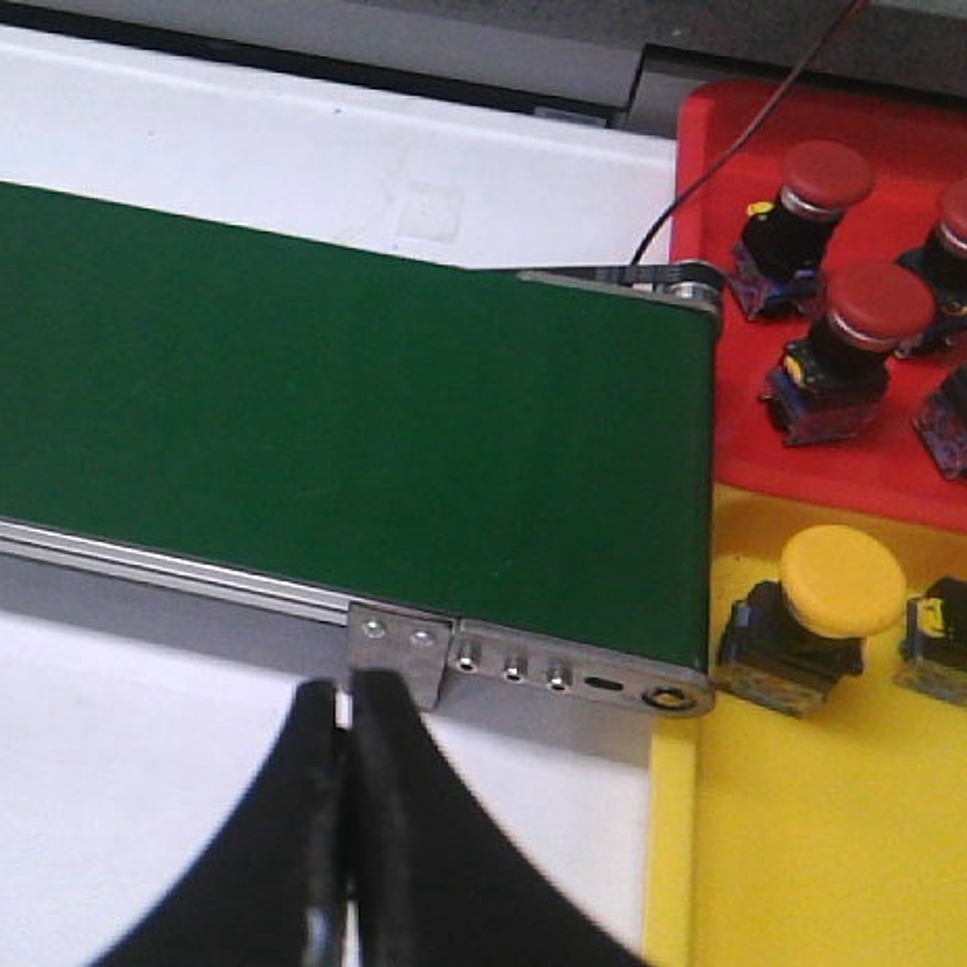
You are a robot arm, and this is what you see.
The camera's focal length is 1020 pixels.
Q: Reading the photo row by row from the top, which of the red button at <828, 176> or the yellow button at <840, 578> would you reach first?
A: the red button
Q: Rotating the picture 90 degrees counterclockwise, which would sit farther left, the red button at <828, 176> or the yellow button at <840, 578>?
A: the red button
